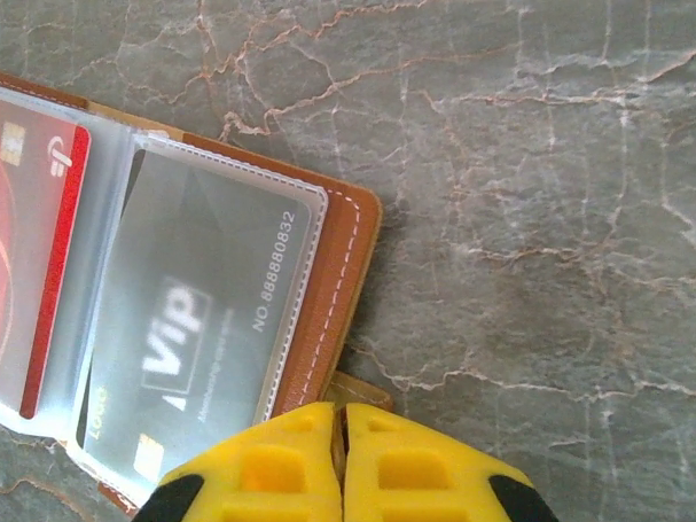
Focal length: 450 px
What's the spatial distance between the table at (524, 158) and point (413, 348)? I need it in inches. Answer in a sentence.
The actual distance between the table at (524, 158) and point (413, 348) is close to 1.8 inches.

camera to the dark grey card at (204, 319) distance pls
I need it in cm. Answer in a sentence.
The camera sees the dark grey card at (204, 319) at a depth of 10.4 centimeters.

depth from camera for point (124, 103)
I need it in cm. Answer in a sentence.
Point (124, 103) appears at a camera distance of 12.8 centimeters.

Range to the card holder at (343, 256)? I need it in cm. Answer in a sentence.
Looking through the camera, the card holder at (343, 256) is about 9.0 centimeters away.

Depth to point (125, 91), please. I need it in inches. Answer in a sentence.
The camera is separated from point (125, 91) by 5.0 inches.

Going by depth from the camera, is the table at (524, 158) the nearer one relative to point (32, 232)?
yep

